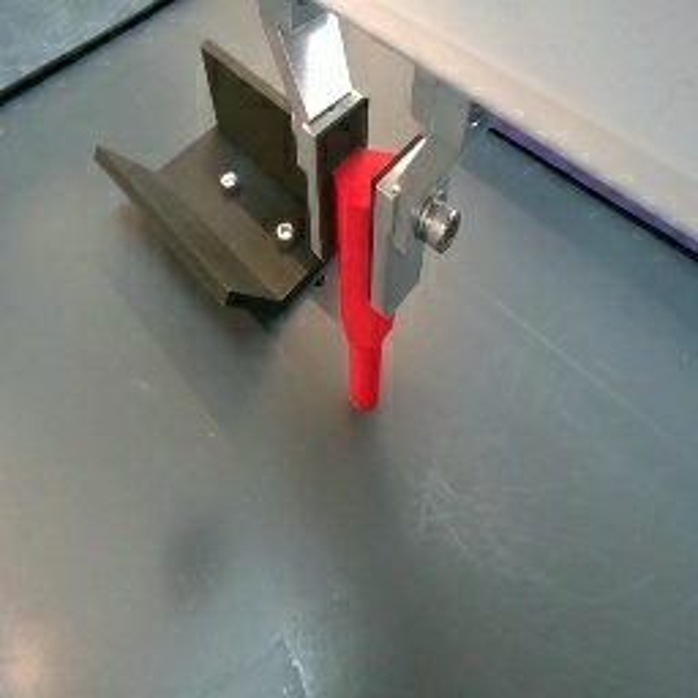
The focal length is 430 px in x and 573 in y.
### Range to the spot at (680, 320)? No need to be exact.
Its depth is about 224mm.

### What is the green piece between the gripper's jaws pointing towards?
It's red, not green, and points down.

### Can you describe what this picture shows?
A metal gripper holds a red, peg-like piece upright over a dark, scratched surface, beside a black angled bracket with two screws.

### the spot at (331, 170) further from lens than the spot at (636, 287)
No.

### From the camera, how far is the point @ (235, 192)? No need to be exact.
Maybe 264mm.

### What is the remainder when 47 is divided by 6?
The remainder is 5.

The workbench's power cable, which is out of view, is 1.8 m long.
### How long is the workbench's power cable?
The power cable is 1.8 m long.

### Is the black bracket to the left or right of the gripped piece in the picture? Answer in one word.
Left

